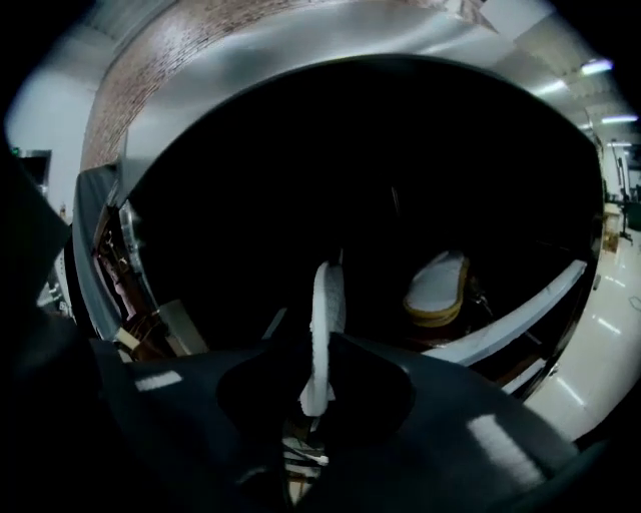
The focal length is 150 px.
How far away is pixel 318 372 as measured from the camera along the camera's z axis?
0.294ft

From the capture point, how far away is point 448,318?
0.502 ft

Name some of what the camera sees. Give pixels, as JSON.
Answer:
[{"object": "white slipper", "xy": [325, 327]}]
